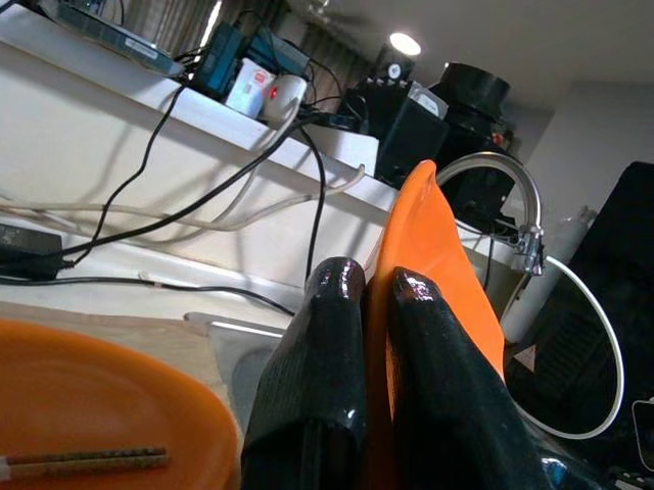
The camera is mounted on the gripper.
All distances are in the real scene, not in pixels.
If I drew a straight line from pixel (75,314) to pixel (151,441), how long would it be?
About 6.3in, straight-line.

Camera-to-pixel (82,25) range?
About 13.9in.

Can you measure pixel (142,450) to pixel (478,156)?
roughly 18.5in

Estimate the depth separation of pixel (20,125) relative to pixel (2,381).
5.0in behind.

